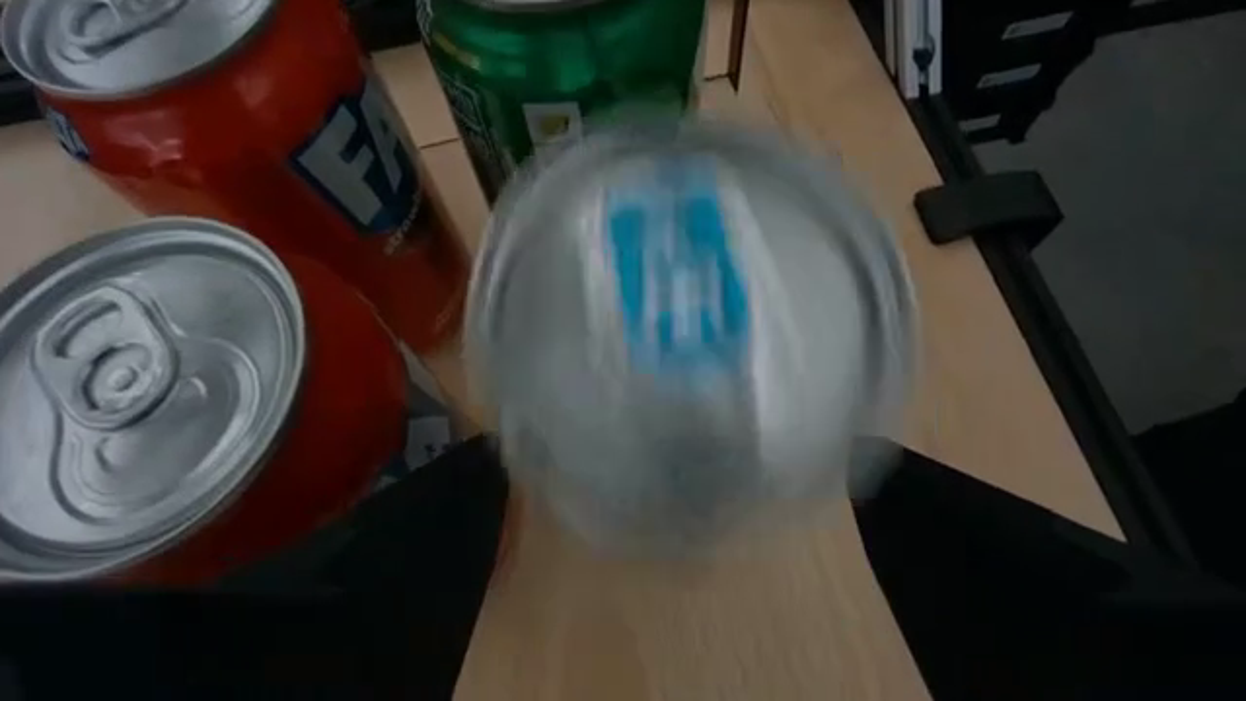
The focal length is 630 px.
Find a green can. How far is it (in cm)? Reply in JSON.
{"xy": [548, 65], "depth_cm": 12.0}
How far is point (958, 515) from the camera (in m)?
0.08
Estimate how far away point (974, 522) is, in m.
0.07
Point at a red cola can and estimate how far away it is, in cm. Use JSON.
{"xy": [205, 372], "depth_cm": 8.1}
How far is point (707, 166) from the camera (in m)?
0.09
